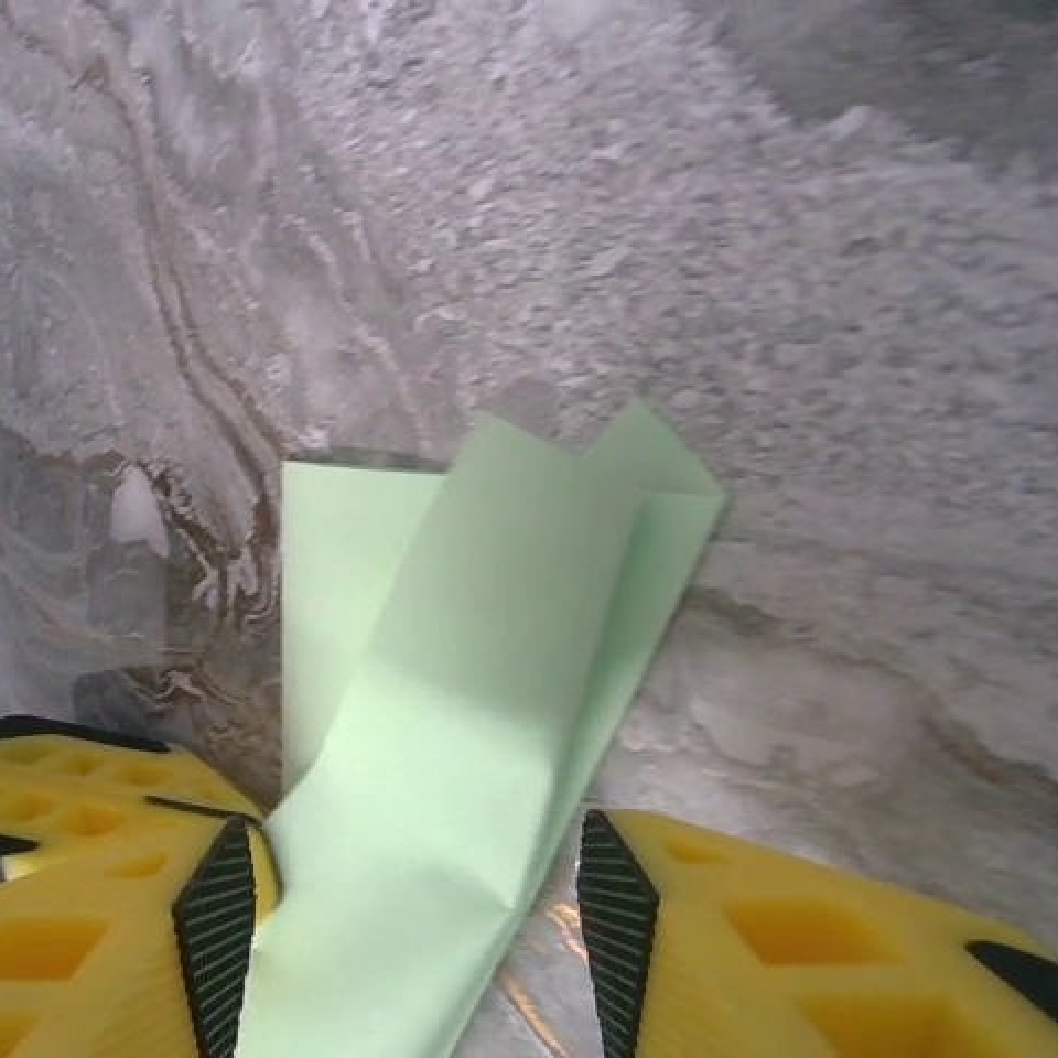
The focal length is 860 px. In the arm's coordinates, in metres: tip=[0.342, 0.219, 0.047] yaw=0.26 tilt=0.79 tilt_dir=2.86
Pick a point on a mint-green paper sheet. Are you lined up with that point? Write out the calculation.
Mint-green paper sheet: pixel (479, 607)
Where the gripper would land if lowered vertically: (565, 776)
Error right in the picture ≈ -0.013 m
Error up in the picture ≈ 0.021 m
Picture right, in the arm's axes = (cos(yaw), sin(yaw)) = (cos(0.26), sin(0.26)) = (0.966, 0.257)
Picture up, in the arm's axes = (-sin(yaw), cos(yaw)) = (-0.257, 0.966)
Move = error right × picture right + error up × picture up = -0.013 × (0.966, 0.257) + 0.021 × (-0.257, 0.966) = (-0.018, 0.017) m
Goal = tip + move = (0.342, 0.219) + (-0.018, 0.017) = (0.324, 0.236) m
Distance to move = √((-0.018)² + 0.017²) = 0.025 m
Lined up (within 0.02 m)? 0.025 ≥ 0.02, so no
